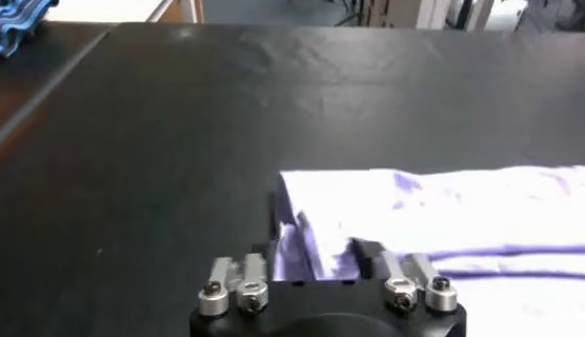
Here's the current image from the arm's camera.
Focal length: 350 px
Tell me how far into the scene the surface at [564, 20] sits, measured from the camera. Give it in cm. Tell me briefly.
Looks like 290.8 cm.
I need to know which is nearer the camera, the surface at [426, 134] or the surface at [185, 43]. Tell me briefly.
The nearer one is the surface at [426, 134].
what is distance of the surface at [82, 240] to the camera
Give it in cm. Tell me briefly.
27.2 cm.
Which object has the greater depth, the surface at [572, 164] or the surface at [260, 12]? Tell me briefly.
I'd go with the surface at [260, 12].
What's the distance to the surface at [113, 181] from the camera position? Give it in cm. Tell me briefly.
Close to 32.0 cm.
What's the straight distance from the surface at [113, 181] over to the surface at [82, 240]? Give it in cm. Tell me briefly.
Approximately 6.5 cm.
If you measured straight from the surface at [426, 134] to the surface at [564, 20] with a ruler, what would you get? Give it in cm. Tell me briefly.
Roughly 359.3 cm.
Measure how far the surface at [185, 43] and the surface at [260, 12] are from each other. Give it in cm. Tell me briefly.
I'd say 275.4 cm.
